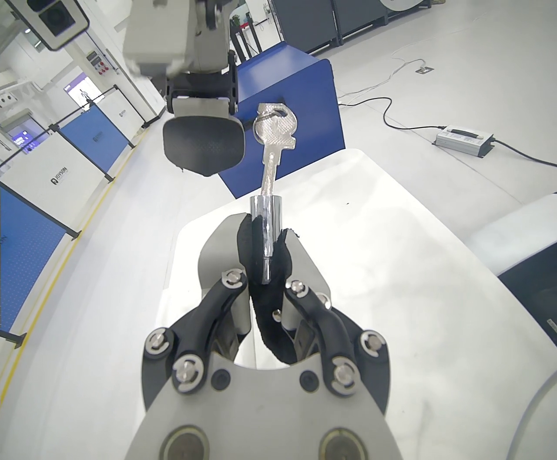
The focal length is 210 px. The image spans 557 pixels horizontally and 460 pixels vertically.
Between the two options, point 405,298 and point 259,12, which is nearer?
point 405,298

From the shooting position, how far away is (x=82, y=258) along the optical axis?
2.311m

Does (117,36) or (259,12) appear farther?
(117,36)

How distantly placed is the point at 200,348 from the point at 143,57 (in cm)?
12.5

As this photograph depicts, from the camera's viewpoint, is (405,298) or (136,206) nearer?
(405,298)

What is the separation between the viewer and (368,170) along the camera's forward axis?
49.9 centimetres

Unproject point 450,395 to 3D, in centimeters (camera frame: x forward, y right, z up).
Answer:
(22.0, 21.4, -18.9)

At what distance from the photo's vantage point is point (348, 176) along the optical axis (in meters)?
0.515

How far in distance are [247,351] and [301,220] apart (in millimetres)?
294

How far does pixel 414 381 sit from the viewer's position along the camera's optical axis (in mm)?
243

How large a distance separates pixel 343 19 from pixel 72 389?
5.332 meters

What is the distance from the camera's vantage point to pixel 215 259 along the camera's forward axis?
0.308 feet

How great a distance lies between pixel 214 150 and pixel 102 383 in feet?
5.544

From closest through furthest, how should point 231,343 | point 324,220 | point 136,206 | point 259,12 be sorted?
point 231,343 < point 324,220 < point 136,206 < point 259,12

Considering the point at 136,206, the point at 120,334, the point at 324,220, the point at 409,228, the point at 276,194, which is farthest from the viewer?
the point at 136,206

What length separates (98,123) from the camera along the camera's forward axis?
12.930 feet

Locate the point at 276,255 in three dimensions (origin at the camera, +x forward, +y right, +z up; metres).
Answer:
(0.112, 0.005, -0.012)

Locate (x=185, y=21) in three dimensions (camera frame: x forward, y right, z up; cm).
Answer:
(8.9, -3.7, 9.7)

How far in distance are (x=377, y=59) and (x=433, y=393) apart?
3373 mm

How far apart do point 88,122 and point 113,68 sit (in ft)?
6.187

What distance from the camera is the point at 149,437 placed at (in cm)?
4.7

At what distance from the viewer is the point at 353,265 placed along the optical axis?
37.3 cm

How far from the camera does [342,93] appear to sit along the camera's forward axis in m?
2.210
